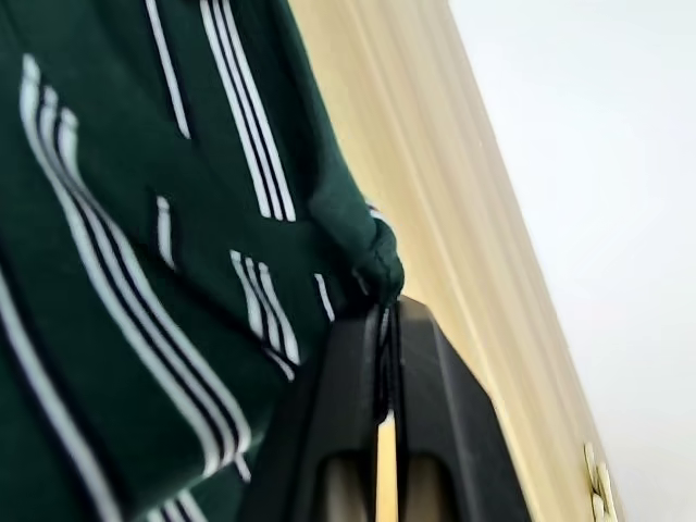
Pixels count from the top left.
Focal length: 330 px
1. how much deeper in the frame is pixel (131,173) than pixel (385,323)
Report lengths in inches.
~0.9 inches
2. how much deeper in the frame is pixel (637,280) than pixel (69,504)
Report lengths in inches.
~17.9 inches
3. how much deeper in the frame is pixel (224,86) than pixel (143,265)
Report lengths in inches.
~1.4 inches
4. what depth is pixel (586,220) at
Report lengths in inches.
~21.5 inches
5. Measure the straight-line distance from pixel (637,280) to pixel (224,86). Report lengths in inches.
~25.8 inches
